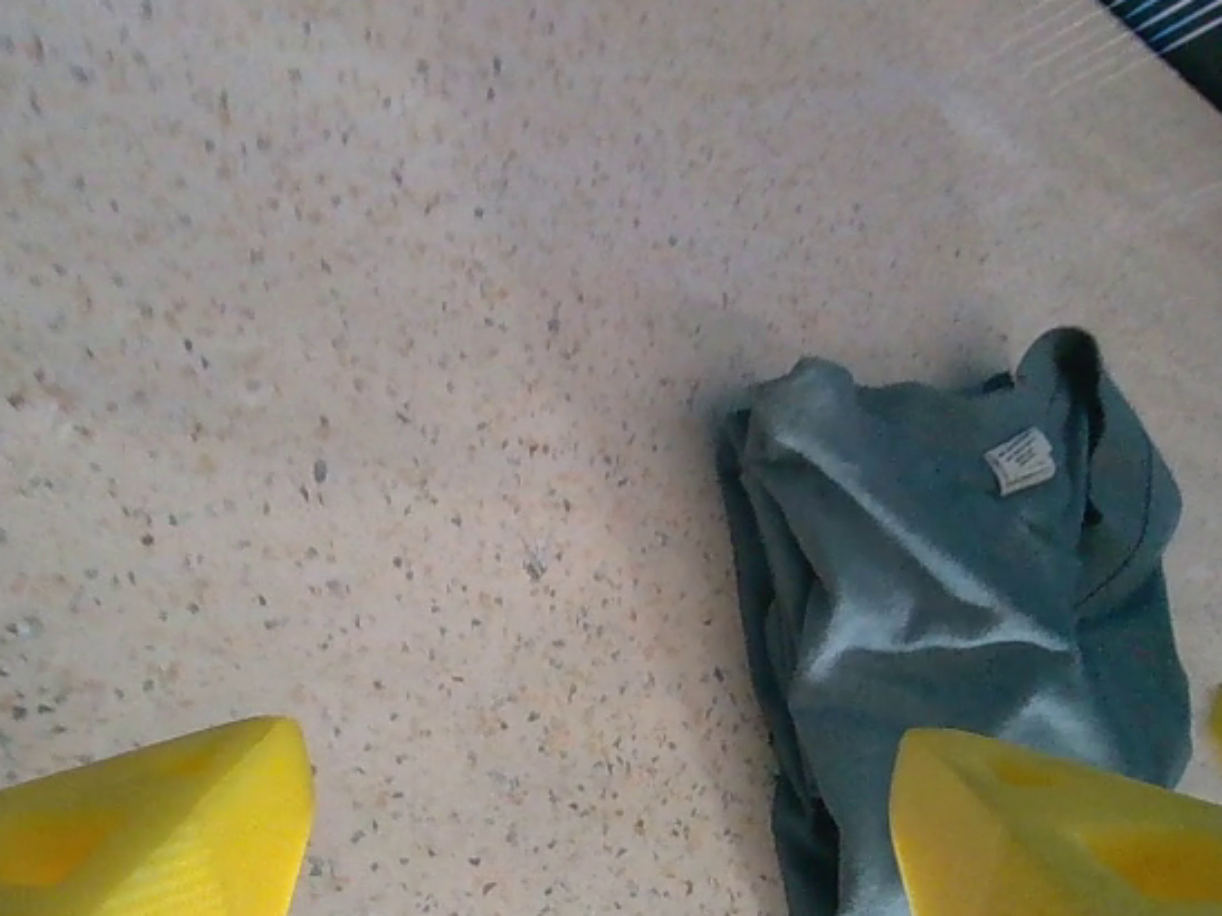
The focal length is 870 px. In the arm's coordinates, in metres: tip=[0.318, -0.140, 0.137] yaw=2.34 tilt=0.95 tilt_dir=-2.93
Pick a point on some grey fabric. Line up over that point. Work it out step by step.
Grey fabric: at (917, 597)
Spot straight below the gripper: (265, 735)
Offset right in the image ≈ 0.163 m
Offset up in the image ≈ 0.037 m
Image right, in the arm's axes = (cos(yaw), sin(yaw)) = (cos(2.34), sin(2.34)) = (-0.696, 0.718)
Image up, in the arm's axes = (-sin(yaw), cos(yaw)) = (-0.718, -0.696)
Move = offset right × image right + offset up × image up = 0.163 × (-0.696, 0.718) + 0.037 × (-0.718, -0.696) = (-0.140, 0.091) m
Goal = tip + move = (0.318, -0.140) + (-0.140, 0.091) = (0.178, -0.049) m
Distance to move = √((-0.140)² + 0.091²) = 0.167 m
Lined up to begin with (within 0.02 m)? 0.167 ≥ 0.02, so no
